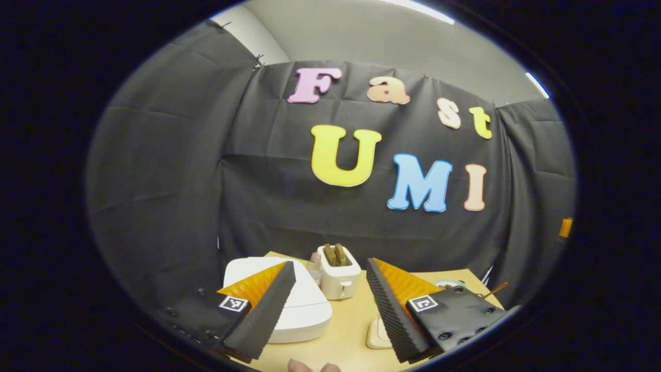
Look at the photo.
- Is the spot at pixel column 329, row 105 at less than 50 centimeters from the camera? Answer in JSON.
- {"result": false}
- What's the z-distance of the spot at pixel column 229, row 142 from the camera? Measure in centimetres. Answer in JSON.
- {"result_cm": 82.2}
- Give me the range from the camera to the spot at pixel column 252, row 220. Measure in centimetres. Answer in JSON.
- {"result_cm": 85.3}
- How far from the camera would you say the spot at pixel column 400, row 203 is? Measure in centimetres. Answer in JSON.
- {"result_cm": 78.7}
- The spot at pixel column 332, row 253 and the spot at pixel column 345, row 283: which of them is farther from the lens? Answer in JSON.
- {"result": "spot at pixel column 332, row 253"}
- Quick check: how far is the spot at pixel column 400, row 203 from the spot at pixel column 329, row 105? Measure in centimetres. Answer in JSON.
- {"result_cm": 71.8}
